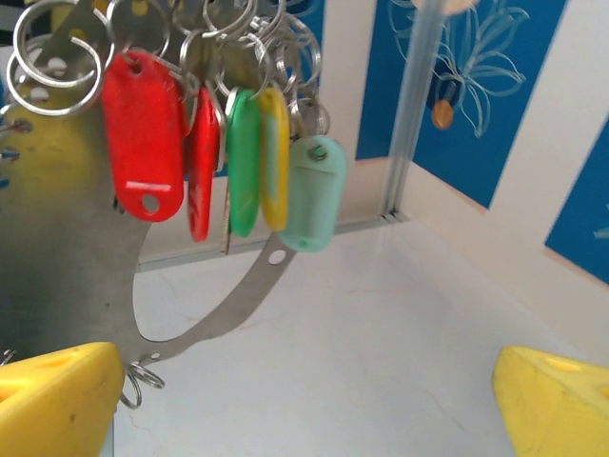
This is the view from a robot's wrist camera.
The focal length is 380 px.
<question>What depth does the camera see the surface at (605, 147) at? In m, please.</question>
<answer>0.532 meters</answer>
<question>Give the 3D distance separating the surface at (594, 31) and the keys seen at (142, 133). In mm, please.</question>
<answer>667 millimeters</answer>
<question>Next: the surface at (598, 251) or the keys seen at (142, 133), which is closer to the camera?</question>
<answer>the keys seen at (142, 133)</answer>
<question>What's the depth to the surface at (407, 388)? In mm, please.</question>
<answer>534 millimeters</answer>
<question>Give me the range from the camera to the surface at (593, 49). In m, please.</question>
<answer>0.527 meters</answer>
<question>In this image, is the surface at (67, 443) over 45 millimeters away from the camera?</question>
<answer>yes</answer>
